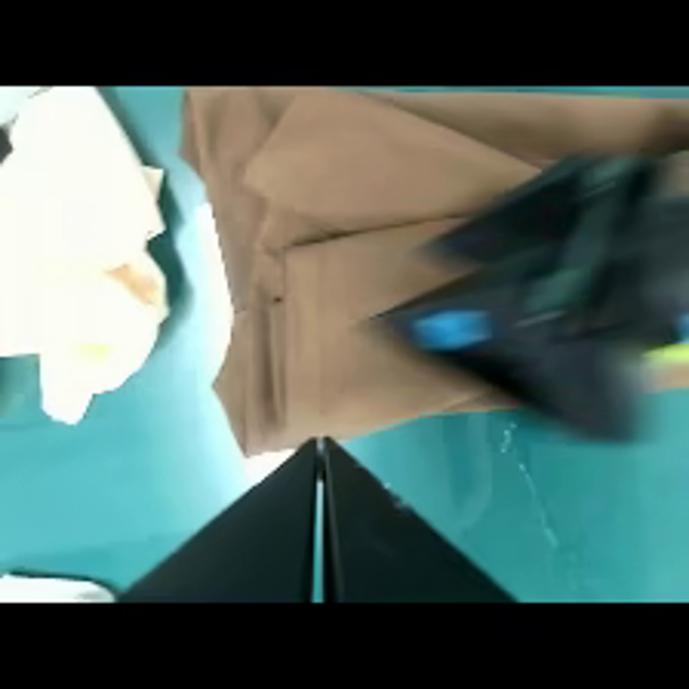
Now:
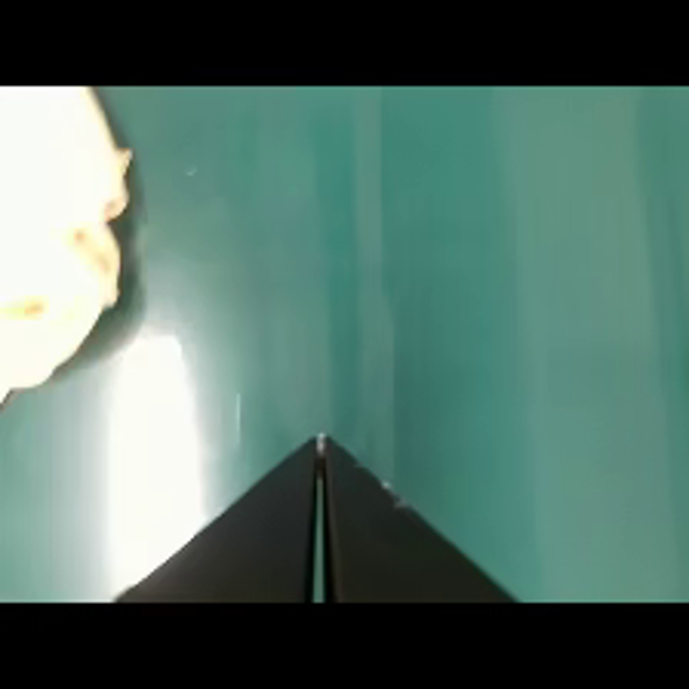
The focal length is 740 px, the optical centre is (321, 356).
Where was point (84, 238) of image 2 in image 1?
[130, 269]
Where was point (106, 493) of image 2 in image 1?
[186, 467]
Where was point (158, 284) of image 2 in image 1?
[203, 283]
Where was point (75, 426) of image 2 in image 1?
[152, 413]
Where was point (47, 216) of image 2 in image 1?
[95, 254]
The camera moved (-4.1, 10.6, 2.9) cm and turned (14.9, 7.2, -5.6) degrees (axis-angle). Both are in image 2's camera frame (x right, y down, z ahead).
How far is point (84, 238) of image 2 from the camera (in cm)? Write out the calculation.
Match in image 1: (130, 269)
Lens distortion: small
With the camera's turn undone = (130, 269) rotated by (-14.9, -7.2, 5.6) degrees = (27, 439)
Shift in y = 439 - 238 = 201 px
Pixels from centre = 439 - 356 = 83 px
Depth = (focal length * move down - pixels from centre * move ahead) / shift = (740 * 10.6 - 83 * 2.9) / 201 = (7844 - 240.7) / 201 = 7603.3 / 201 = 37.8 cm
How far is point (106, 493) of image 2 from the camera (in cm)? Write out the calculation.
Match in image 1: (186, 467)
Lens distortion: small
With the camera's turn undone = (186, 467) rotated by (-14.9, -7.2, 5.6) degrees = (51, 664)
Shift in y = 664 - 493 = 171 px
Pixels from centre = 664 - 356 = 308 px
Depth = (focal length * move down - pixels from centre * move ahead) / shift = (740 * 10.6 - 308 * 2.9) / 171 = (7844 - 893.2) / 171 = 6950.8 / 171 = 40.6 cm
